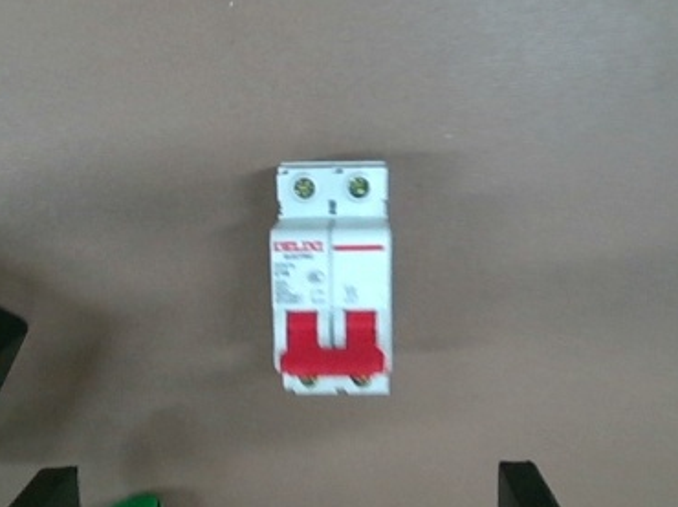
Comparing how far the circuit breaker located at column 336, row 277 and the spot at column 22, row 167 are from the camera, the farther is the spot at column 22, row 167.
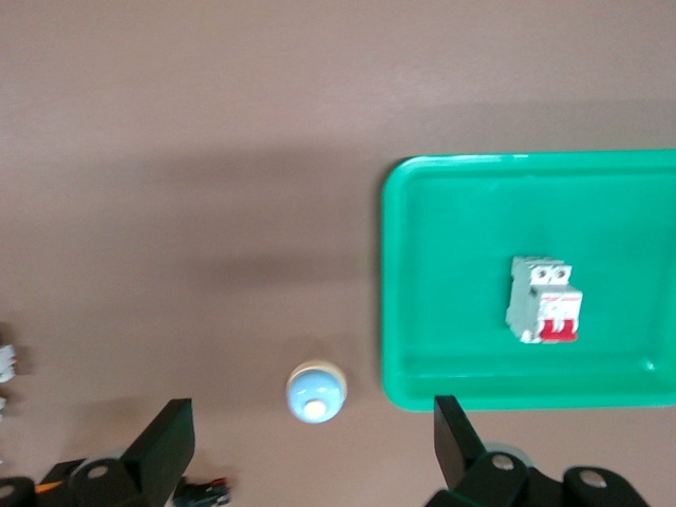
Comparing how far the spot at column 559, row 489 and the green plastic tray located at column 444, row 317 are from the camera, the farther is the green plastic tray located at column 444, row 317.
